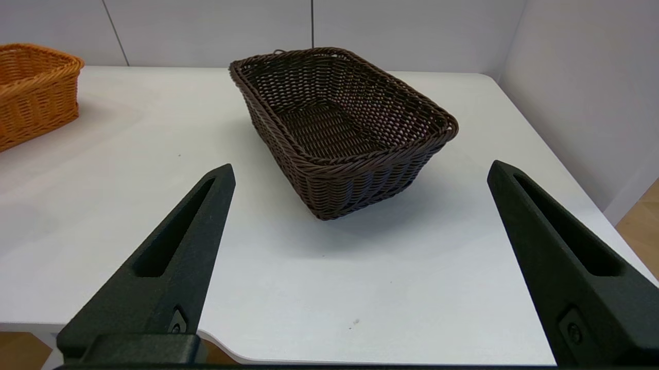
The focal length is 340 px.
Operator: 1000mm — is pixel x=363, y=139 closer than that to the camera? Return JSON.
Robot: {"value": true}
Operator: Tell me if the dark basket at x=340, y=123 is farther away than pixel x=340, y=271. Return JSON.
Robot: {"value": true}
Operator: Give the depth of the orange basket at x=31, y=88 relative to the camera. Give it in millimetres. Return JSON.
Robot: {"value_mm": 487}
Operator: How much deeper does pixel x=183, y=77 sit in the image than pixel x=323, y=319 in millimetres? Return JSON.
Robot: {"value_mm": 420}
Operator: What distance separates pixel x=64, y=42 from the camera in millimetres? Return JSON.
Robot: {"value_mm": 726}
Operator: What distance separates pixel x=293, y=107 from the camera in millimetres? Return JSON.
Robot: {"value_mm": 569}
Operator: how far is it the dark basket at x=340, y=123 to the orange basket at x=31, y=88
Give it in millimetres. Return JSON.
Robot: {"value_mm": 488}
